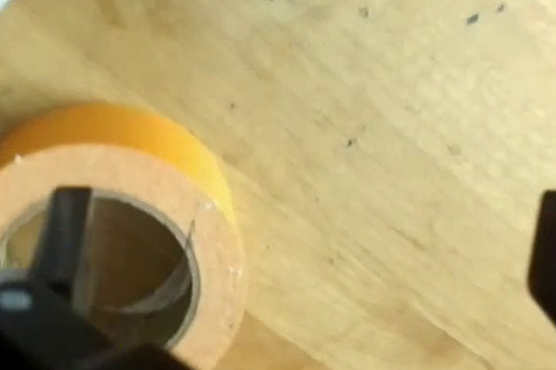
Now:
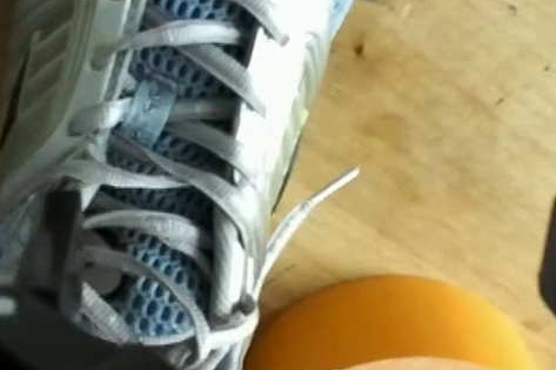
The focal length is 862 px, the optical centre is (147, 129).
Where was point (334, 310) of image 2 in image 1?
[39, 122]
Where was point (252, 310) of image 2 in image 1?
out of view
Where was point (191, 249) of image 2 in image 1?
out of view
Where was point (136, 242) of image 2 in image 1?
out of view
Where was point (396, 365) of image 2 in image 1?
[74, 151]
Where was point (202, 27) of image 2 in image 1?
out of view
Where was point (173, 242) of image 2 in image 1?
out of view
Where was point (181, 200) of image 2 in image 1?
out of view
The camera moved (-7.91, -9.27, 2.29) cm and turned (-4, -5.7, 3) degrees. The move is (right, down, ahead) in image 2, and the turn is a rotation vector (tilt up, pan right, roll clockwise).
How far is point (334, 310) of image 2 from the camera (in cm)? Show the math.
Same point in image 1: (39, 122)
Lens distortion: small
With the camera's turn undone = (39, 122) rotated by (4, 5.7, -3) degrees = (123, 65)
Disparity in y = 65 - 310 = -245 px
Pixels from centre = 65 - 129 = -64 px
Depth = (focal length × move down - pixels from centre × move ahead) / disparity = (862 × (-9.27) - (-64) × 2.29) / (-245) = (-7990.74 - (-146.56)) / (-245) = -7844.18 / (-245) = 32.0 cm
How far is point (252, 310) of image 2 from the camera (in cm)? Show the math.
Same point in image 1: out of view, so can't triangulate
Depth by eye ≈ 21.0 cm
